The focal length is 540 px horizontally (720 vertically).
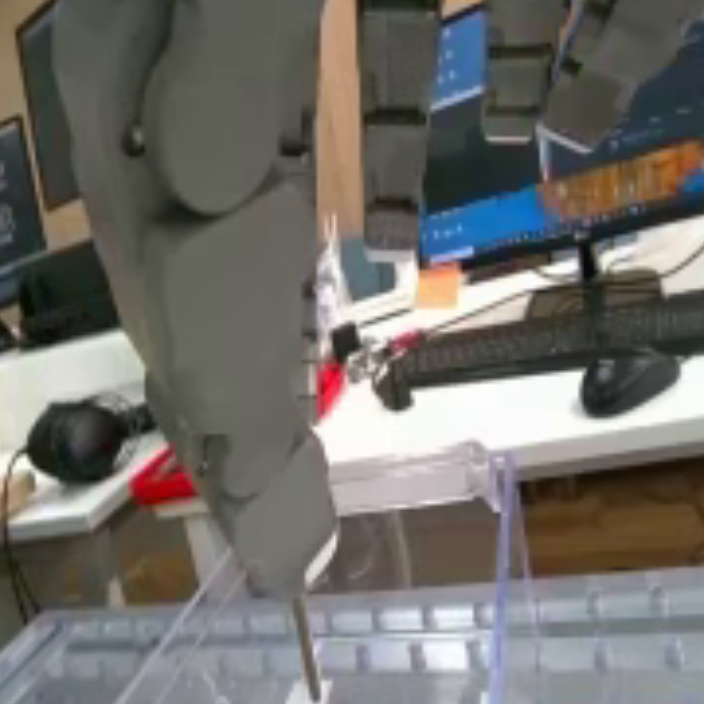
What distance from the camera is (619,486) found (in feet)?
6.103

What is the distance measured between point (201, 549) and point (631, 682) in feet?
1.860

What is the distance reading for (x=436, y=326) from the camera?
1004 millimetres

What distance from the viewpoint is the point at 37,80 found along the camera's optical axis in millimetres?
1213

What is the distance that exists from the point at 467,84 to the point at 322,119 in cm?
182.3

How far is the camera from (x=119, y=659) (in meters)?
0.303

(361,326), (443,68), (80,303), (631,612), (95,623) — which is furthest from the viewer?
(361,326)

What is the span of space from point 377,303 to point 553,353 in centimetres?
66.1

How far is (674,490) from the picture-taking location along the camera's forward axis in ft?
5.686

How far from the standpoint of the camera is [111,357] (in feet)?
3.286

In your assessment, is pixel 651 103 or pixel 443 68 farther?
pixel 443 68

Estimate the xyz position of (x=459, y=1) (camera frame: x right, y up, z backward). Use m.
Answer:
(0.474, 1.165, -2.283)

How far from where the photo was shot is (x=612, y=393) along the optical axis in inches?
20.03

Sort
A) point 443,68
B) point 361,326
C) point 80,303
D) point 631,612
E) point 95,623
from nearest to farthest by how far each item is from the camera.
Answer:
point 631,612
point 95,623
point 443,68
point 80,303
point 361,326

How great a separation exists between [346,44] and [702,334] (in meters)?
2.232

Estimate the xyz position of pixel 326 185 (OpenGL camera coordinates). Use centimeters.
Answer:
(-12.5, 62.2, -263.5)

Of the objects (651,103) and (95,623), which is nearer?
(95,623)

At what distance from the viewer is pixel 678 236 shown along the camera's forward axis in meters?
1.023

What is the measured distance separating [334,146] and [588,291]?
1939 millimetres

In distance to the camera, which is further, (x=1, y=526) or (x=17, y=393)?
(x=17, y=393)

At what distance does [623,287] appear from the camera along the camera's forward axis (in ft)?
2.638

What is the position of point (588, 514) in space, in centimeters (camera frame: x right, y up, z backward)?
(80.3, -41.4, -180.9)

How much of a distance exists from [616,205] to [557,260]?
32.9cm
